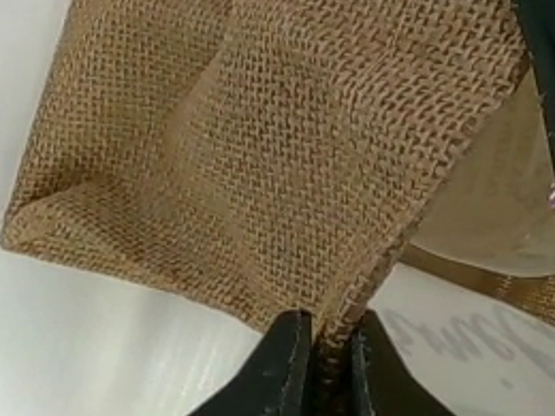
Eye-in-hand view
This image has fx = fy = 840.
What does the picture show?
A dark gripper holds the edge of a piece of coarse brown woven fabric above a white surface with some faint writing on it.
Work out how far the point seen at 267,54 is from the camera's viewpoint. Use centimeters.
16.1 centimetres
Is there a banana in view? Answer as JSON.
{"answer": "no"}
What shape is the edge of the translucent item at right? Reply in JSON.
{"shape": "curved"}
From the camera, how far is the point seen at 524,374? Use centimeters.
24.6 centimetres
